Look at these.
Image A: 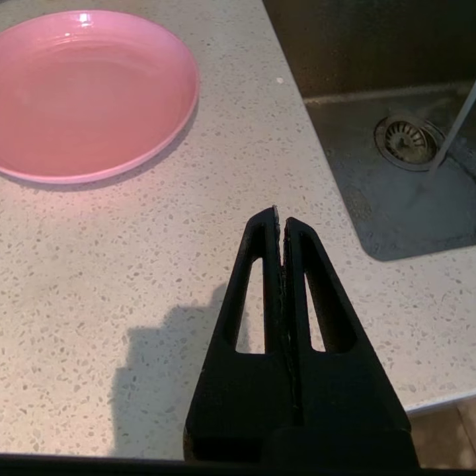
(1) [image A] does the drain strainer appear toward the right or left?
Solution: right
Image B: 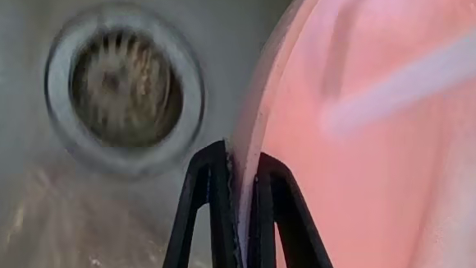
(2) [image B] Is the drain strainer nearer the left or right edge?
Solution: left
